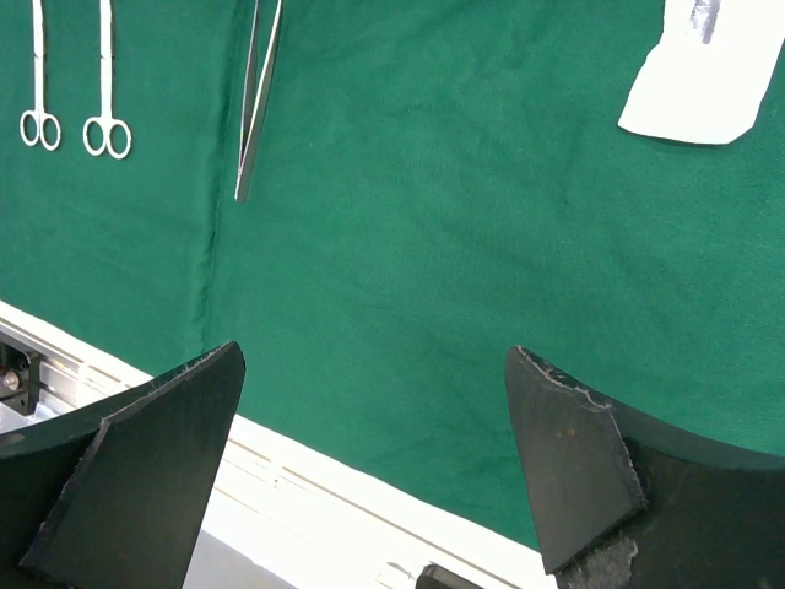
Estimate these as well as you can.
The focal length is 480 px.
What side-to-side motion aligns the claw with the green cloth located at (454, 207)? [cm]

4.0 right

Exercise: find the lateral displacement from the fingertips to the thin metal tweezers. [cm]

8.5 left

gripper to the small scissors located at (104, 122): go left or go right?

left

What direction, left or right, puts the gripper in line with the small white packet?

right

If the end effector travels 60 cm straight along where it's pointed, does it stop short of the small scissors located at (104, 122)? (yes/no)

No.

How far in the gripper's pointing direction does the thin metal tweezers lie beyond the fingertips? [cm] Leave out the unit.

21.9

